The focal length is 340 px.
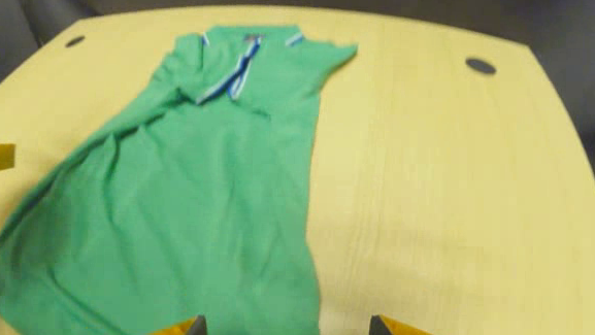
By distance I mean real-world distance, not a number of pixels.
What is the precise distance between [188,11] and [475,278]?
758 millimetres

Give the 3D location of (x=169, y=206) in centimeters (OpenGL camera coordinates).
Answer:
(-12.2, -4.2, -29.7)

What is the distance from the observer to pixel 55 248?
25.5 centimetres

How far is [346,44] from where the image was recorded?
503 millimetres

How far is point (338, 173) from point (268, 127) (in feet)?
0.338

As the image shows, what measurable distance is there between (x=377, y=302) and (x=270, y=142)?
0.697 feet

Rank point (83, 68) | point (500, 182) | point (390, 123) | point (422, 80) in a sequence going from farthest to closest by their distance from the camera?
point (83, 68)
point (422, 80)
point (390, 123)
point (500, 182)

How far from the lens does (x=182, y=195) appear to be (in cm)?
30.6

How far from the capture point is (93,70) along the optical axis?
50.1 centimetres

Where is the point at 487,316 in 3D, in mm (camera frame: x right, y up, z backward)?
(164, -142, -219)

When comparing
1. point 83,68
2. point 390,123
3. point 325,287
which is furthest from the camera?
point 83,68

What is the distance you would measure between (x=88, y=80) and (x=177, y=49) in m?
0.176

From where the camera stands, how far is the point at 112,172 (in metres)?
0.324

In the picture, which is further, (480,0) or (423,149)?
(480,0)

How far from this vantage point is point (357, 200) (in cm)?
30.6

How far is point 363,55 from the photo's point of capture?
479 millimetres

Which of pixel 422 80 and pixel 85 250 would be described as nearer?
pixel 85 250

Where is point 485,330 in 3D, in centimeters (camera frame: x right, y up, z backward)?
(16.0, -15.3, -21.2)

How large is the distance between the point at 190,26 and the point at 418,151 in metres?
0.517

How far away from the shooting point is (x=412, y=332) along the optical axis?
11.9cm

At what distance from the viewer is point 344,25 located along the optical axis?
0.553 m

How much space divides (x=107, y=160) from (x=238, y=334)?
253 millimetres

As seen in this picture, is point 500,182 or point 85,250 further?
point 500,182
